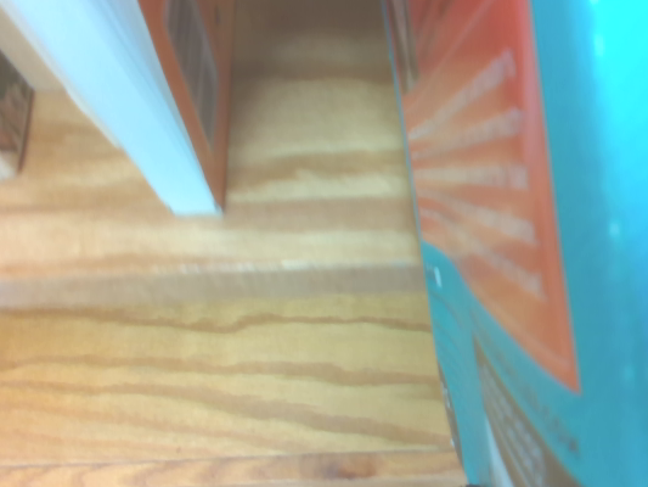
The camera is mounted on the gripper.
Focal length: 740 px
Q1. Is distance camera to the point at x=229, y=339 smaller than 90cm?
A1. yes

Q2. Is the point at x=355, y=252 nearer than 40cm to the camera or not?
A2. yes

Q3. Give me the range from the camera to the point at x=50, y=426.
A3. around 51.5cm

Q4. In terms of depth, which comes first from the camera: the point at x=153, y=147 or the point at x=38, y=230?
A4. the point at x=153, y=147

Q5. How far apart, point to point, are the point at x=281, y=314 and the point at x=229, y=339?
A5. around 4.1cm

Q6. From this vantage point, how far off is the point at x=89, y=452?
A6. around 50.6cm

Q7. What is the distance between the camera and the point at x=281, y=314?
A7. around 53.8cm

